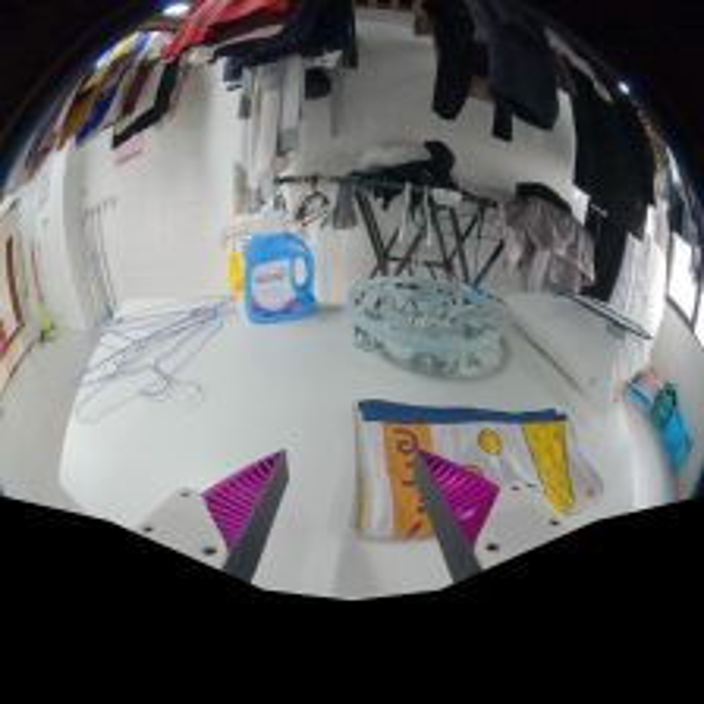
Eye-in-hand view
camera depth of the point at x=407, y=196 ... 936 mm
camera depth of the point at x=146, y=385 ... 370 mm
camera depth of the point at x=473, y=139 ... 1134 mm
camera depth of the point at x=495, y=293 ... 1719 mm
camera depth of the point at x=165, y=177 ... 1230 mm
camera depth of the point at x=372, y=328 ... 451 mm
